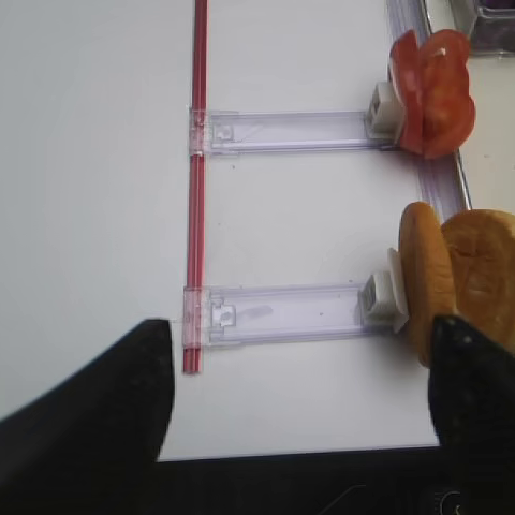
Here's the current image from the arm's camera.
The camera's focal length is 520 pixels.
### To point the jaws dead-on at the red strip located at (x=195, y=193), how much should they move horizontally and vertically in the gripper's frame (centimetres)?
left: 7.1, then down: 4.0

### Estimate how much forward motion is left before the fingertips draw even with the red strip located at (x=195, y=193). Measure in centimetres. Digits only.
25.4

